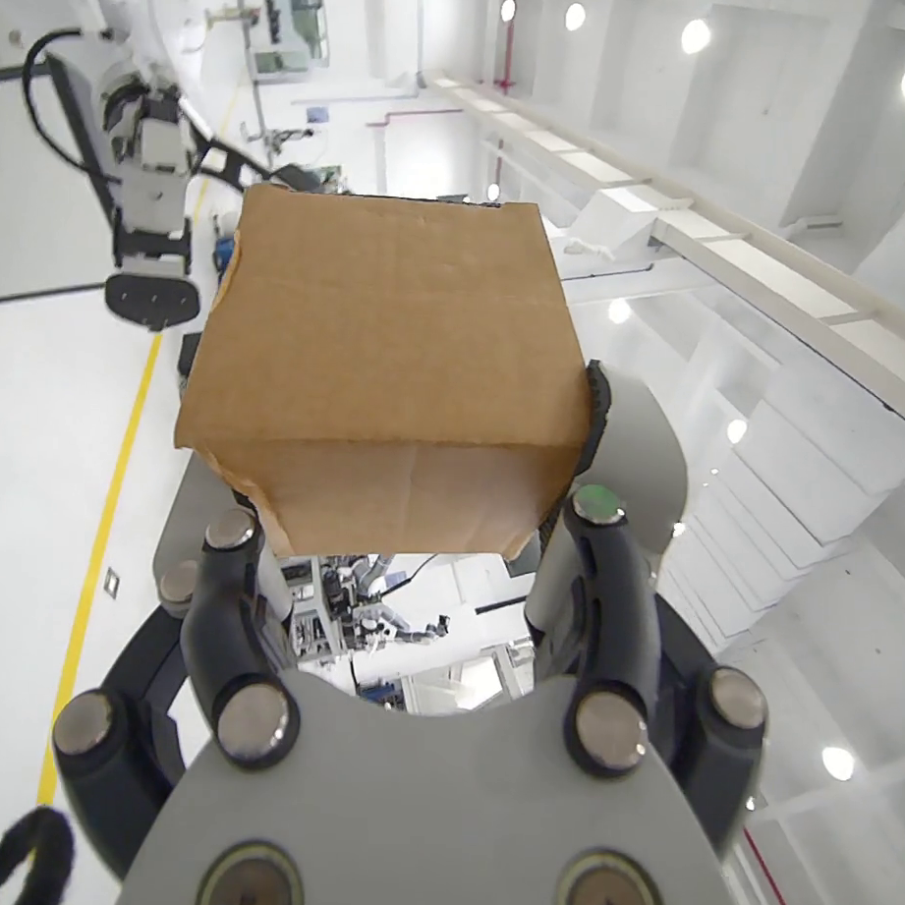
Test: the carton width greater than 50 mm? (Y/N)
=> Y
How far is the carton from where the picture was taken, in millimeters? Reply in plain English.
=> Along the camera's viewing axis, the carton is 96 mm out.
